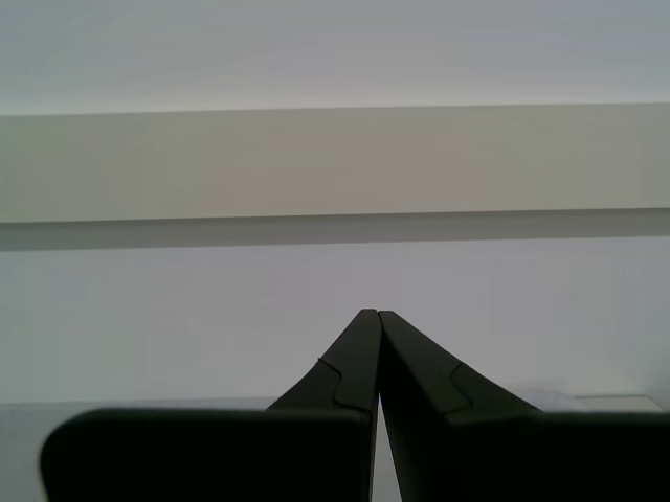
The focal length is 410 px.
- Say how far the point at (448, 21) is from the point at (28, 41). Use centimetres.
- 43 centimetres
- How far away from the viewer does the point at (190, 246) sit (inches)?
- 20 inches
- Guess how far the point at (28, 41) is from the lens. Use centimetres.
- 41 centimetres
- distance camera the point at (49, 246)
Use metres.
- 0.51 metres
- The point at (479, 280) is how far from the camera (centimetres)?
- 53 centimetres
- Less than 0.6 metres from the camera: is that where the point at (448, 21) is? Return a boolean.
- true
